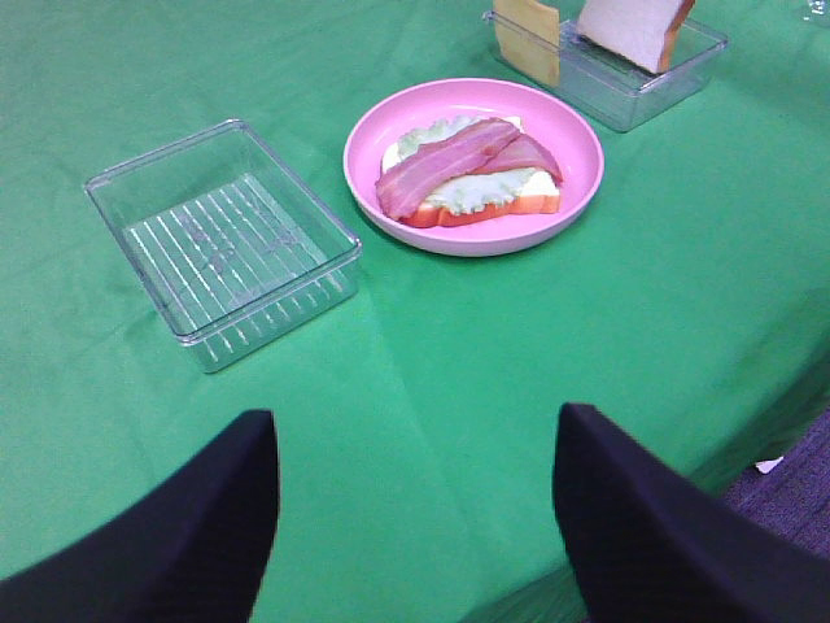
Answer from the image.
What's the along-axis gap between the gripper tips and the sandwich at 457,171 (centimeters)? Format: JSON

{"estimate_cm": 40.5}

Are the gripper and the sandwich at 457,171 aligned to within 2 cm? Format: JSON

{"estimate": false}

